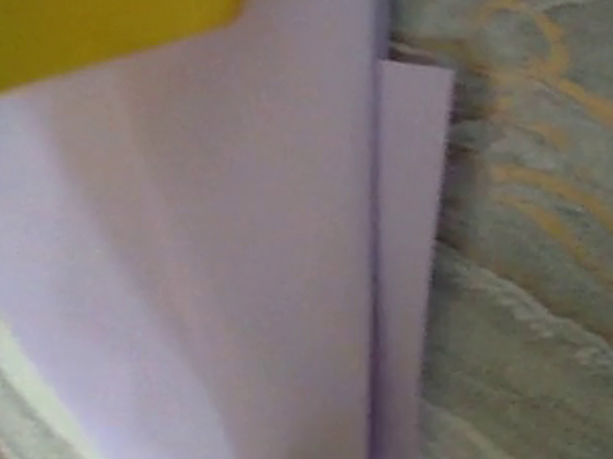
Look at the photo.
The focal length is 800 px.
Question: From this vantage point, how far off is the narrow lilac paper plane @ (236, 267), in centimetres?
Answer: 9.2 centimetres

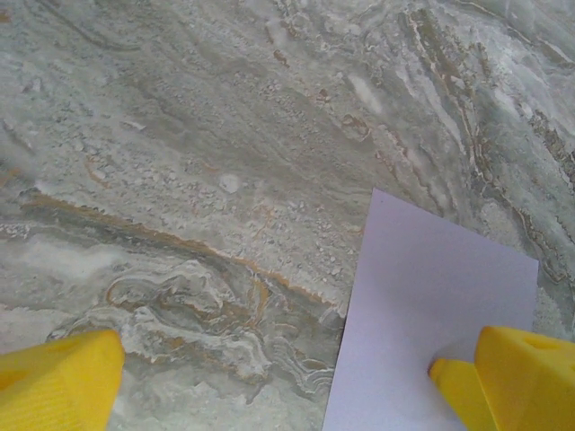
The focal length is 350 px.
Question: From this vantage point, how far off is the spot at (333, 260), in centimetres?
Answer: 21.5 centimetres

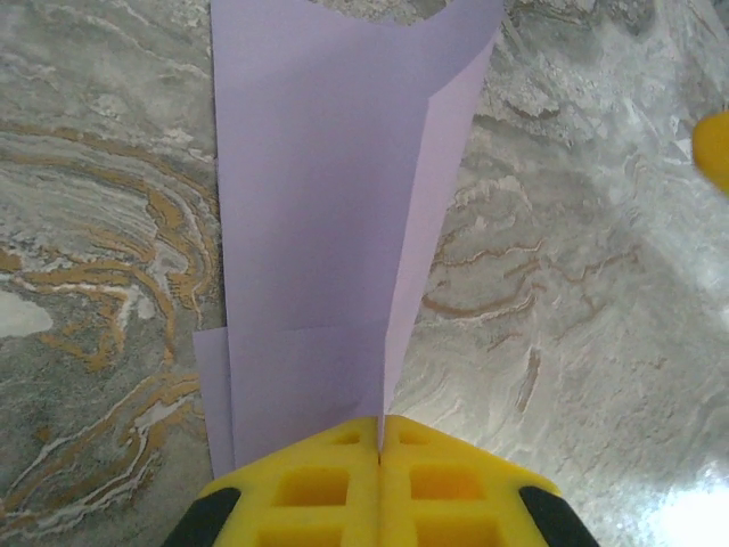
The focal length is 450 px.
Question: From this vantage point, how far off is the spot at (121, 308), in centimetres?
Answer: 9.2 centimetres

